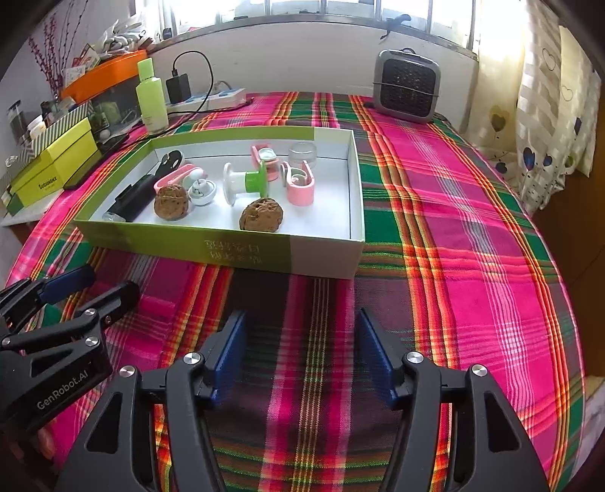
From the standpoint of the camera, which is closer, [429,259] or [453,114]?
[429,259]

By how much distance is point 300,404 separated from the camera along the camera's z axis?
0.316 feet

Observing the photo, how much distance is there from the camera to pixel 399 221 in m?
0.171

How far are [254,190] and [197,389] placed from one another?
14.4 cm

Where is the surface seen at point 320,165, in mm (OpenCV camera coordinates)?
(20, -87, 217)

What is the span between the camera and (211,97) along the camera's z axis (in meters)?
0.376

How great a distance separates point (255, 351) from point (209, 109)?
0.465 metres

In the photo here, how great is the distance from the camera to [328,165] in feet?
0.714

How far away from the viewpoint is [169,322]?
12.2 centimetres

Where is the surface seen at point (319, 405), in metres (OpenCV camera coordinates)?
(0.009, 0.073, 0.096)

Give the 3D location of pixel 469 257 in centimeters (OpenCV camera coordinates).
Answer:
(13.3, 0.3, 14.8)

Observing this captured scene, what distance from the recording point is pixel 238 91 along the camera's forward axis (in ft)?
1.274

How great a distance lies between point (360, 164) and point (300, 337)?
18.6 centimetres

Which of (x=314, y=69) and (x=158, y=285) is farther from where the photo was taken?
(x=314, y=69)

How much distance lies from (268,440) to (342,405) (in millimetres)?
40

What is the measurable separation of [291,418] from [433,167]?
28.2 cm

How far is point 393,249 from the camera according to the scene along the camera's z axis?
154mm

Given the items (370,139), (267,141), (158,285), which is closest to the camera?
(158,285)

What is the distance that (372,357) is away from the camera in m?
0.090

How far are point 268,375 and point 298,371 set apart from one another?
0.016 meters

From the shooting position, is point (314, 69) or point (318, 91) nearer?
point (314, 69)

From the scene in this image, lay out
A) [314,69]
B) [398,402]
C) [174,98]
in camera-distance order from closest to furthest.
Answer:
[398,402] → [174,98] → [314,69]

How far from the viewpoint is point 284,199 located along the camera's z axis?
0.610 ft
